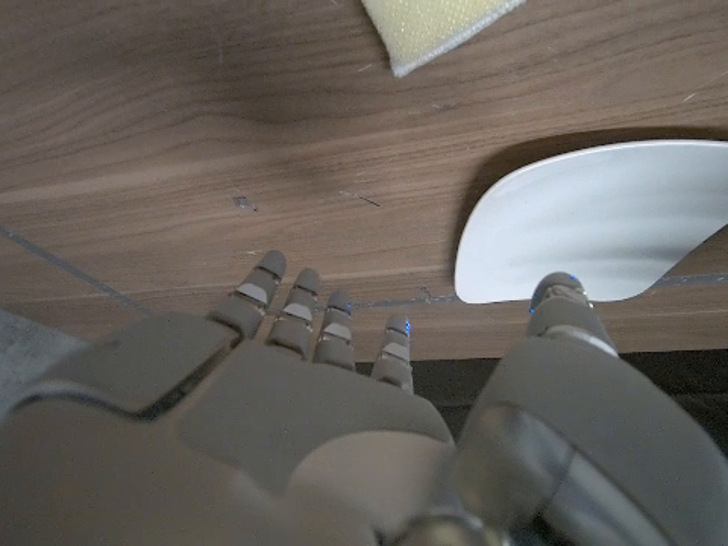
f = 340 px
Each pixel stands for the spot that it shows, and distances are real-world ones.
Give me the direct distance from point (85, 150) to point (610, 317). 0.625 meters
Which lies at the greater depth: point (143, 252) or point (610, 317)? point (610, 317)
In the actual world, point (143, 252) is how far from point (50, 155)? 0.128 meters
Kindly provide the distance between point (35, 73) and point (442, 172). 0.268 meters
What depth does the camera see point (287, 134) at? 0.240 meters
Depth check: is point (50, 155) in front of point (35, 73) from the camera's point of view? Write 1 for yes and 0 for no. 0
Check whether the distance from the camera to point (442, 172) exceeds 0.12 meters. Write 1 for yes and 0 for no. 1
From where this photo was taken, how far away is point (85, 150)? 0.257 meters
